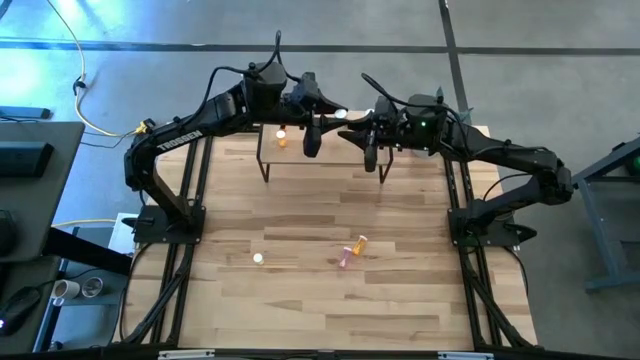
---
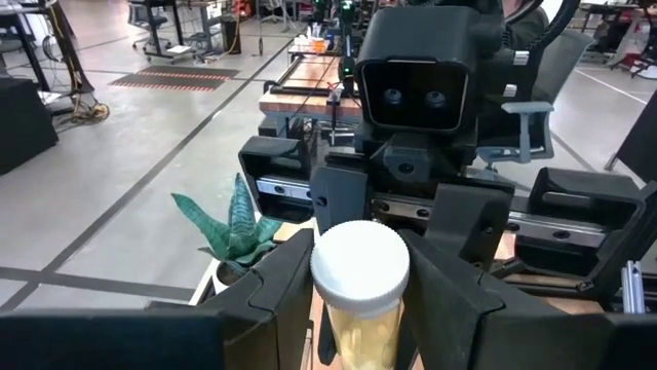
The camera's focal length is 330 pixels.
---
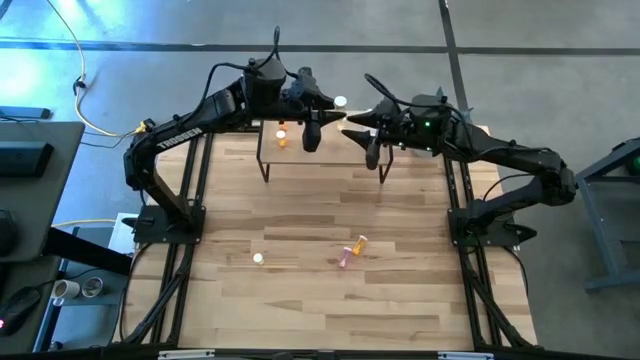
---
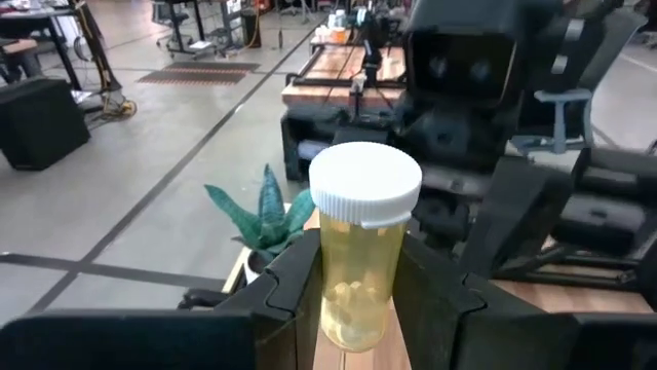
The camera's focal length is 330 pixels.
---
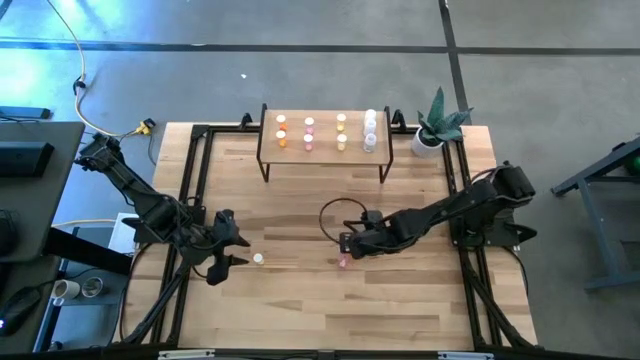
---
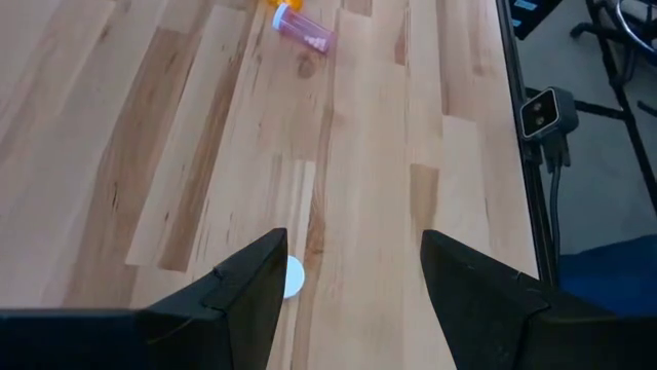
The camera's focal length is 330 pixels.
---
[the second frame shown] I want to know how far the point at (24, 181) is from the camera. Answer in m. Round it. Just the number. 2.5
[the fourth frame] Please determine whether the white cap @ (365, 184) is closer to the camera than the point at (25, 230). Yep.
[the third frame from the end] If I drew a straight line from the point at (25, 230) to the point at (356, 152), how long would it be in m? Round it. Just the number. 2.8
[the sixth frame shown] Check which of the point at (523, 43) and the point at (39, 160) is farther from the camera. point at (523, 43)
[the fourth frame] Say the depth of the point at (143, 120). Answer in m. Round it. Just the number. 3.5
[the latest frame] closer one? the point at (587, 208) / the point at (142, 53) point at (142, 53)
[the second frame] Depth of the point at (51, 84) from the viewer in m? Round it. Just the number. 3.9
